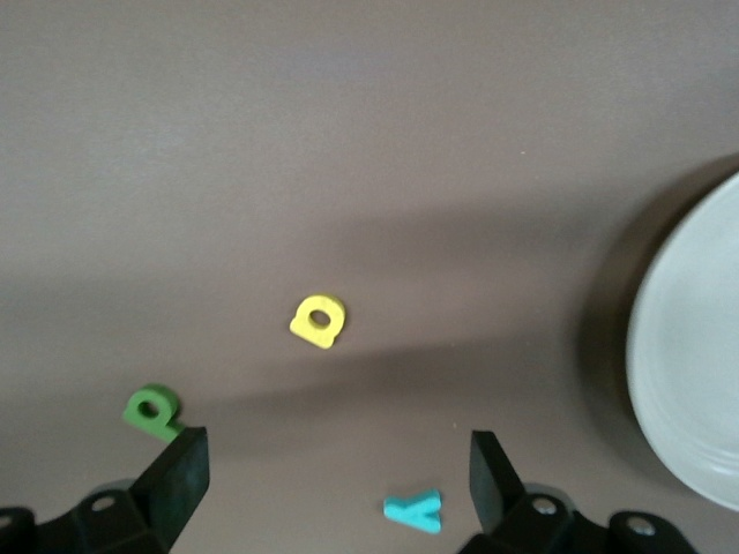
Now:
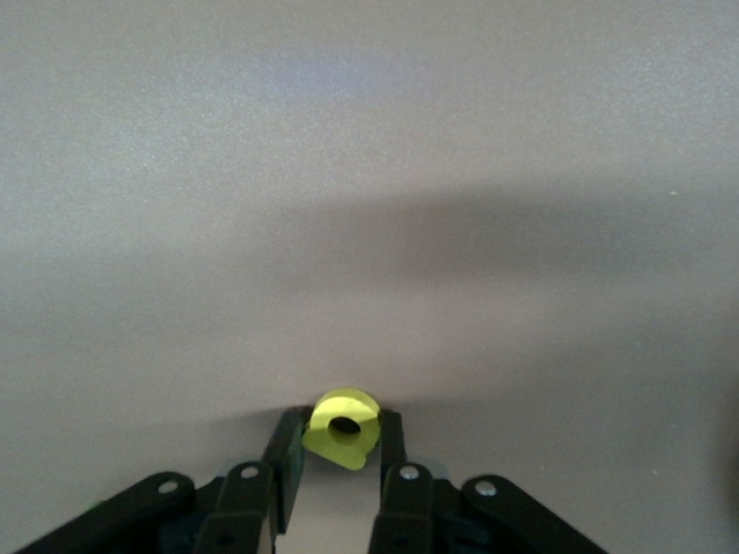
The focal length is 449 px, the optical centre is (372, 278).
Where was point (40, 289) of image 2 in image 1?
[107, 232]
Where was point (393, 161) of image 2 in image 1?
[340, 137]
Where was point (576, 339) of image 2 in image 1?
[467, 252]
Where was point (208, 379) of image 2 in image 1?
[223, 290]
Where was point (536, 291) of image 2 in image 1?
[438, 220]
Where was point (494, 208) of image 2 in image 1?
[408, 166]
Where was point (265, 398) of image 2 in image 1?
[262, 302]
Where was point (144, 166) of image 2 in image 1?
[177, 146]
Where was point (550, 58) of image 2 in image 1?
[437, 68]
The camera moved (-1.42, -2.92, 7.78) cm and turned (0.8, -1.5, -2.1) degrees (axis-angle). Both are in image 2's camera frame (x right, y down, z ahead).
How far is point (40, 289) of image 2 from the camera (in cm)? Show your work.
In image 1: (107, 232)
Lens distortion: small
Without the rotation = (107, 232) rotated by (-0.8, 1.5, 2.1) degrees = (125, 230)
Shift in x = 125 - 40 = 85 px
Pixels from centre = 125 - 372 = -247 px
Depth = (focal length * move right - pixels from centre * move ahead) / shift = (449 * (-1.42) - (-247) * 7.78) / 85 = (-637.58 - (-1921.66)) / 85 = 1284.08 / 85 = 15.1 cm
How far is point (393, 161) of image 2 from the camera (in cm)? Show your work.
In image 1: (340, 137)
Lens distortion: small
Without the rotation = (340, 137) rotated by (-0.8, 1.5, 2.1) degrees = (357, 143)
Shift in x = 357 - 393 = -36 px
Pixels from centre = 357 - 372 = -15 px
Depth = (focal length * move right - pixels from centre * move ahead) / shift = (449 * (-1.42) - (-15) * 7.78) / (-36) = (-637.58 - (-116.7)) / (-36) = -520.88 / (-36) = 14.5 cm
